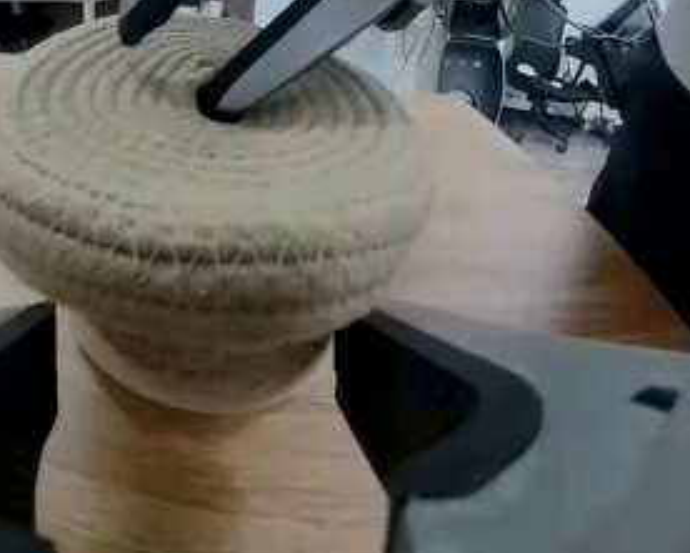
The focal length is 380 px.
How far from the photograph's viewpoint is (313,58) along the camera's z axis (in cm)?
12.1

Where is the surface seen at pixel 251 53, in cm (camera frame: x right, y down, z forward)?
(-2.9, -7.7, 11.5)

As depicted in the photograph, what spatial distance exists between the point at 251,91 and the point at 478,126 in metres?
0.399

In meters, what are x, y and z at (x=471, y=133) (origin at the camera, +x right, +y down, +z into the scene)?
(0.150, -0.149, 0.429)

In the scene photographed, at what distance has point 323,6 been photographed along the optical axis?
0.114 metres

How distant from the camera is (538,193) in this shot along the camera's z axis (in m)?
0.359

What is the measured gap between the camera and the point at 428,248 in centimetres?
26.7

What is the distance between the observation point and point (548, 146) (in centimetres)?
293.2

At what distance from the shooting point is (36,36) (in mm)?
1899

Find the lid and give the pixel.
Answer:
(203,181)

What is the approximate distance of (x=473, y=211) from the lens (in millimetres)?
311

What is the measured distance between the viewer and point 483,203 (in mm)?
322
